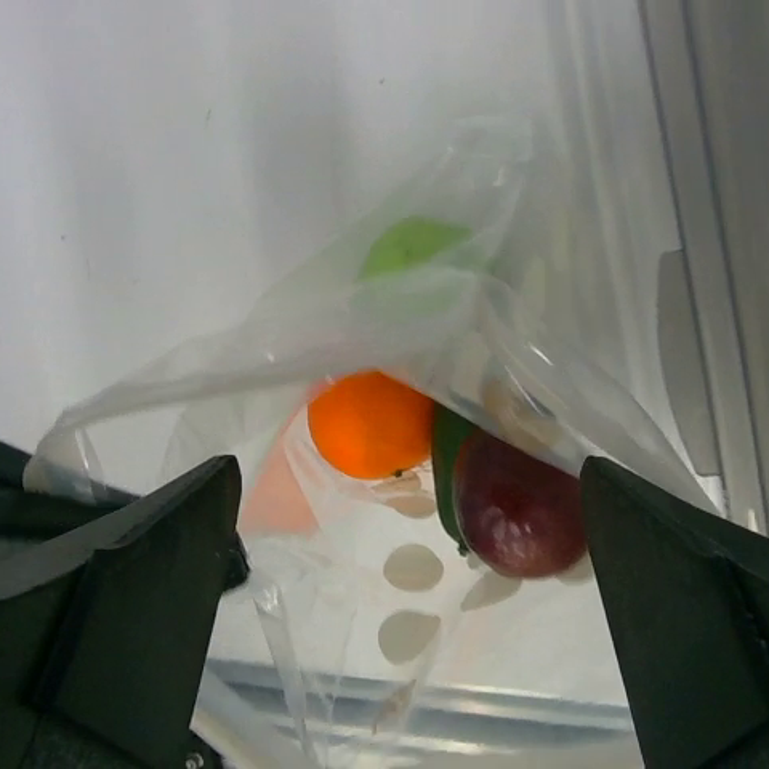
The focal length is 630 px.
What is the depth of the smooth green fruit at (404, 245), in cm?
39.0
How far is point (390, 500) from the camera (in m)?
0.406
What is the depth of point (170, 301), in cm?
44.2
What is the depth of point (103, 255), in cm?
45.7
